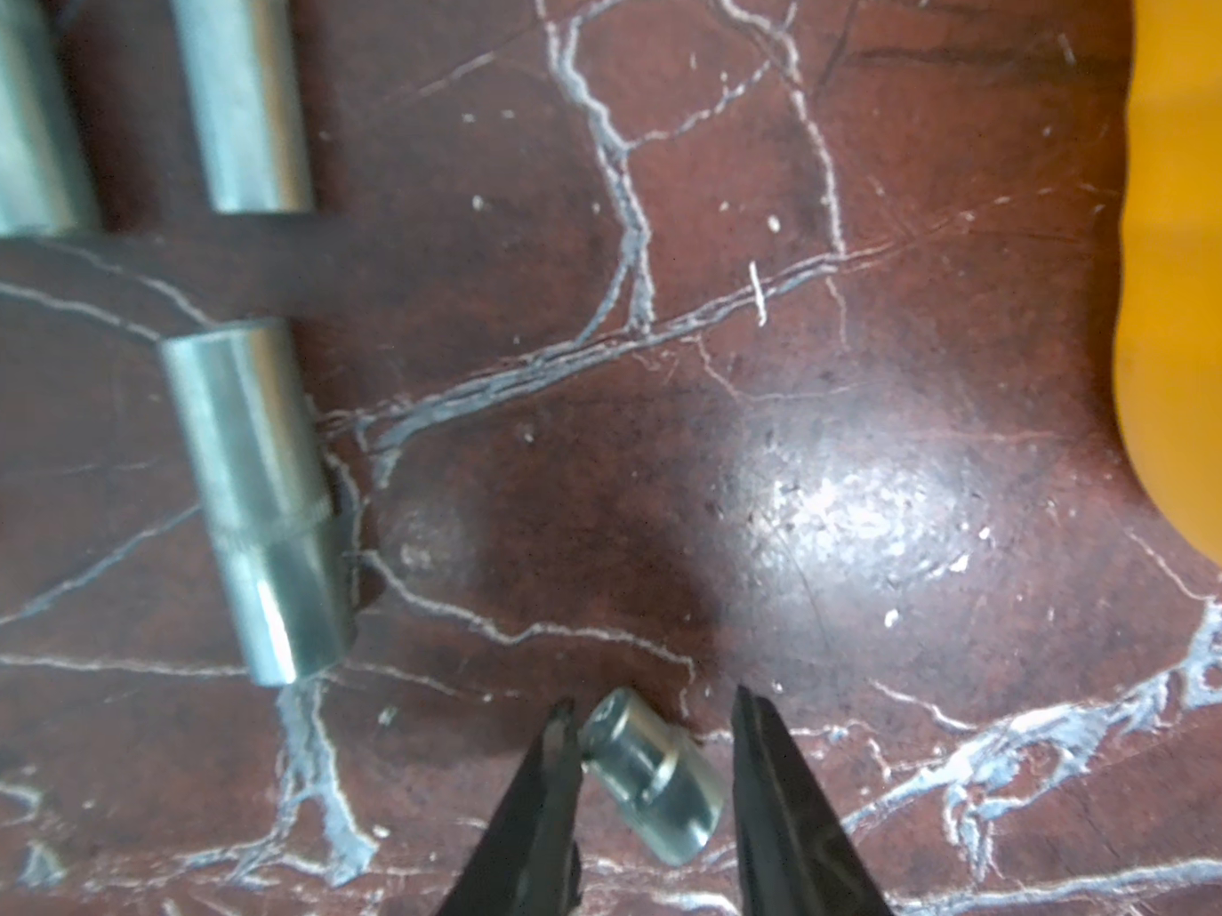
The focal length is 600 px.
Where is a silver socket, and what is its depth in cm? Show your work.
Position in the image: (230, 366)
Edge pixels: (220, 328), (313, 674)
Apparent span = √((313 − 220)² + (674 − 328)²) = 358 px
Real span ≈ 4.8 cm
Depth = focal length × real span ÷ apparent span = 600 × 4.8 ÷ 358 = 8.0 cm
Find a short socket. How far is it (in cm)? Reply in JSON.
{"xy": [663, 784], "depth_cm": 9.8}
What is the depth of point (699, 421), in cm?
9.7
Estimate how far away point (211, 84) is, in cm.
7.2
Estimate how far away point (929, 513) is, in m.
0.105
